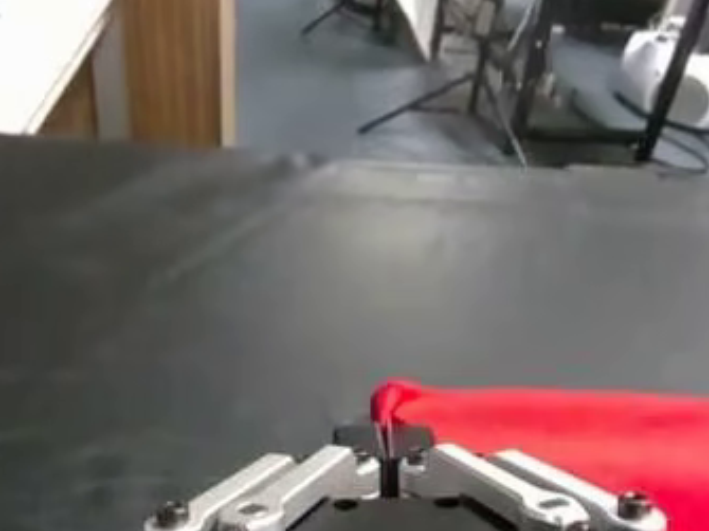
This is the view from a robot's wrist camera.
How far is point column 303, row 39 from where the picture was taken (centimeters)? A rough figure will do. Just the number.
312
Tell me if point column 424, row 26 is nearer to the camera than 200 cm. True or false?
False.
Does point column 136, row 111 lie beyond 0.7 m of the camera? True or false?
True.
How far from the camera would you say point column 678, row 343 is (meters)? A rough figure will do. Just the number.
0.34
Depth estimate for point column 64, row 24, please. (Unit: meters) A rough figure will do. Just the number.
0.65
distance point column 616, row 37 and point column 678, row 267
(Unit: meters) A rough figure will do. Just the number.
3.68
